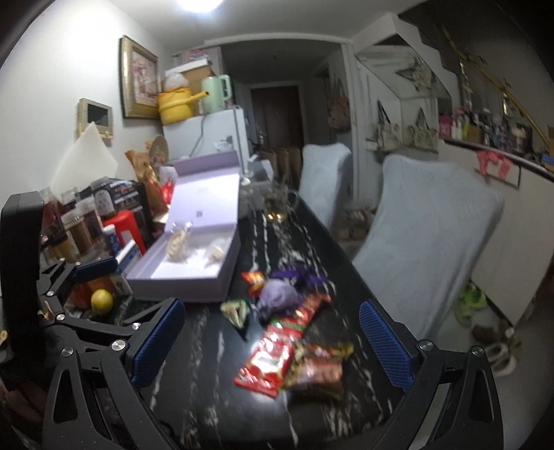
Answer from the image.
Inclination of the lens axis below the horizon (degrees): 25
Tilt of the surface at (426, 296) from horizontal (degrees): 63
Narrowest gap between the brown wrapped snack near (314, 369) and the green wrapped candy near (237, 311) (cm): 9.0
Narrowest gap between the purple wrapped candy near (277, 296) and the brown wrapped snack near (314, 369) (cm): 7.6
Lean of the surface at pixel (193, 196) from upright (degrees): 55
